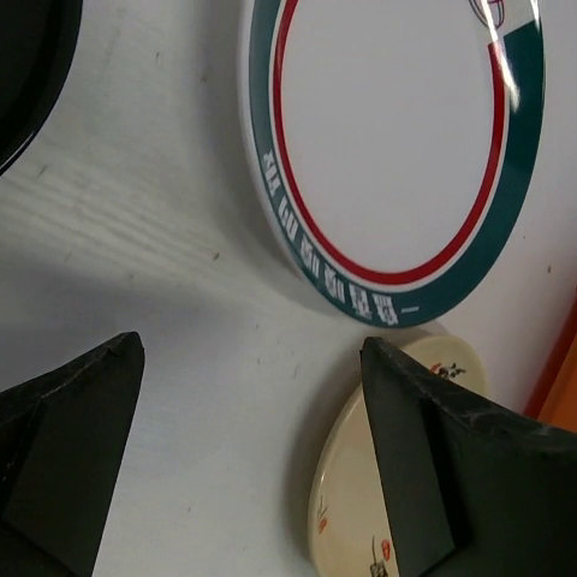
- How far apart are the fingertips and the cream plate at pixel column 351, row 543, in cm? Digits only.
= 16.9
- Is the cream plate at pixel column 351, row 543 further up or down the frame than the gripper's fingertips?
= down
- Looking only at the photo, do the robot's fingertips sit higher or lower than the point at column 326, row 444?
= higher
